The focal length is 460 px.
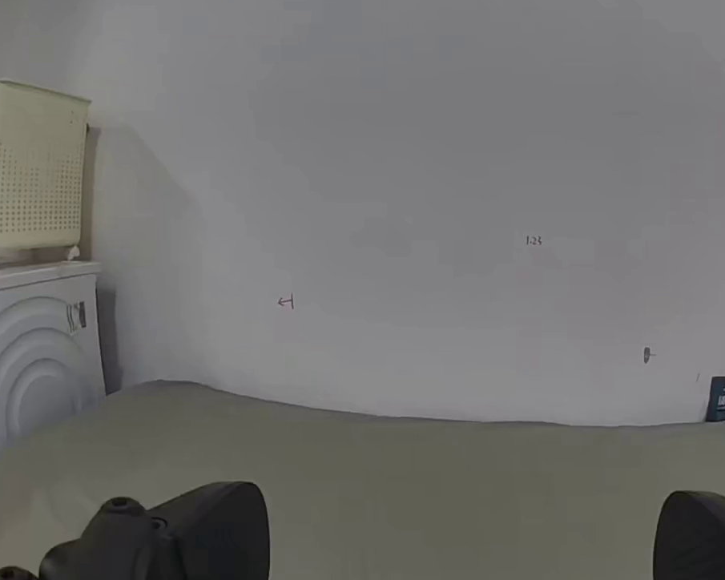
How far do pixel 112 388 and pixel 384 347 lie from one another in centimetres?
97.4

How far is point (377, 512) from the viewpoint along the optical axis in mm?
694

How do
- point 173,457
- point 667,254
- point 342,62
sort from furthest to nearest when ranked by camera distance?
point 342,62
point 667,254
point 173,457

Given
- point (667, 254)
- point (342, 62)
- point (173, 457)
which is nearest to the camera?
point (173, 457)

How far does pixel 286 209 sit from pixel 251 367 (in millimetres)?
449

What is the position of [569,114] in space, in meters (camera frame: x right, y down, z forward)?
(0.507, -0.456, 1.016)

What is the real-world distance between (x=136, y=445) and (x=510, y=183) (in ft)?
3.468

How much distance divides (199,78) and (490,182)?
91.5 centimetres

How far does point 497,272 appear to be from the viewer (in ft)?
3.608

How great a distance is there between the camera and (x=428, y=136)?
3.632 ft

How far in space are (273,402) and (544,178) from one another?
91.8 cm

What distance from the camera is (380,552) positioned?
588mm

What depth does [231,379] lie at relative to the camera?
129.7 cm

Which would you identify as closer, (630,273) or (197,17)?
(630,273)

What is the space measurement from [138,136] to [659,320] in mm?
1629

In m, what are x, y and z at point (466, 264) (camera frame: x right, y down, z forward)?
(0.259, -0.064, 1.116)

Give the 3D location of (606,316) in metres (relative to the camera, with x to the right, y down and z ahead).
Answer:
(0.619, 0.068, 1.043)

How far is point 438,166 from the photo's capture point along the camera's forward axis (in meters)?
1.109

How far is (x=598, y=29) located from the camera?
967 mm

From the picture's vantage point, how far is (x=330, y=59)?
1145 millimetres

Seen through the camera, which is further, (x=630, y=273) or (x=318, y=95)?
(x=318, y=95)

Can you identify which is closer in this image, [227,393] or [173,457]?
[173,457]

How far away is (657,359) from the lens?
3.345 feet
